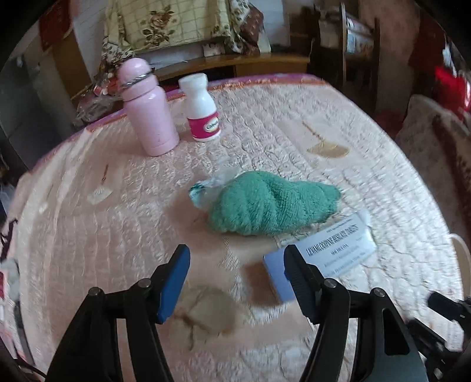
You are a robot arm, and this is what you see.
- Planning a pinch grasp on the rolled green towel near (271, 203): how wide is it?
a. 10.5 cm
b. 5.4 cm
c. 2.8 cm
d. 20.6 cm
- b
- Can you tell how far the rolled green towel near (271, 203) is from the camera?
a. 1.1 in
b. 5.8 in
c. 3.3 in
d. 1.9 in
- b
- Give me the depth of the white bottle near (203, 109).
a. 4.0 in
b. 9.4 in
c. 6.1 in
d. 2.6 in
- b
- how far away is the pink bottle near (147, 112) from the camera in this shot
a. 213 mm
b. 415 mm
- a
